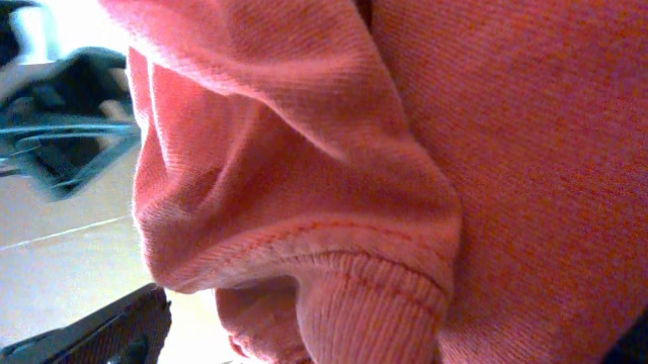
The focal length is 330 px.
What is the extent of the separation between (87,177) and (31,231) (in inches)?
28.86

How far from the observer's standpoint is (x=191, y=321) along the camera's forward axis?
0.909 metres

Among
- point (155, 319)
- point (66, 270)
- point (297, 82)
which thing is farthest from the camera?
point (66, 270)

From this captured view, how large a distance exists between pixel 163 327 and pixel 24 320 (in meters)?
1.005

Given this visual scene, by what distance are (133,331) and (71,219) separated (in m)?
0.911

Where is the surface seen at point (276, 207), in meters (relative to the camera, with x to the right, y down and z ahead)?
(-0.011, 0.007, 0.084)

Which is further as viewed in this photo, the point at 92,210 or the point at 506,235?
the point at 92,210

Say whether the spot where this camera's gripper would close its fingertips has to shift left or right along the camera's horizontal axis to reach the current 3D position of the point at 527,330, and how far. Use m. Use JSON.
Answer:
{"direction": "right", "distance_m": 0.046}

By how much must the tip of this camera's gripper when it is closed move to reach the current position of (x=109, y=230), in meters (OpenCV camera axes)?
(-0.543, 0.092, 0.744)

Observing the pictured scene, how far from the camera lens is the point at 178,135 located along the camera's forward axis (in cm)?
8.5

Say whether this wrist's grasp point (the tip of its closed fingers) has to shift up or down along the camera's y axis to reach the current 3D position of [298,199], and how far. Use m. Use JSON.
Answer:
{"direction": "up", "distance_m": 0.030}

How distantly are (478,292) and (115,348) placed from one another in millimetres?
83

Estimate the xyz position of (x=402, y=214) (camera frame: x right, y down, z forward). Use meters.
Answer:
(0.019, 0.008, 0.075)

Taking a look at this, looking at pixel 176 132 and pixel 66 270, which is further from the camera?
pixel 66 270

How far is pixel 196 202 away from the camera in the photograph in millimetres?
86

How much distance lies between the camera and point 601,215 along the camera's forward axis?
6.5 cm

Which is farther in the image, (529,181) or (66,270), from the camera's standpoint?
(66,270)

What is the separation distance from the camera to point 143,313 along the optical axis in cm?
8.2

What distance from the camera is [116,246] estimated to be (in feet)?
2.803

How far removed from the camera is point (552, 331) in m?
0.067

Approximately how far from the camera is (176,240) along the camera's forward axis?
3.53 inches

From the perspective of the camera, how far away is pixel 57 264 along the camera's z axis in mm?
794

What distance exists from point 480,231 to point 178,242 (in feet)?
0.252

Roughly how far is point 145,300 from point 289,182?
0.048 m

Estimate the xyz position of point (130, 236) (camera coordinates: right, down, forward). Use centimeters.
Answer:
(-50.7, 14.7, 86.6)

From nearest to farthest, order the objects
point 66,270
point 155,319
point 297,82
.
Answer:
point 297,82 < point 155,319 < point 66,270

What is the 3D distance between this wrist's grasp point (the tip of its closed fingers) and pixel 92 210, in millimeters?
916
